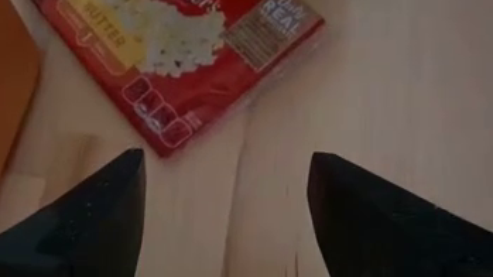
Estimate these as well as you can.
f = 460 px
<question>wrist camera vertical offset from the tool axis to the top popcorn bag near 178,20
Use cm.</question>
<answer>Move 1.2 centimeters up.</answer>
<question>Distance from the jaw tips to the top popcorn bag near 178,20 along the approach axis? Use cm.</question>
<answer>13.4 centimeters in the pointing direction.</answer>
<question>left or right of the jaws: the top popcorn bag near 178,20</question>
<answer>Hmm, left.</answer>
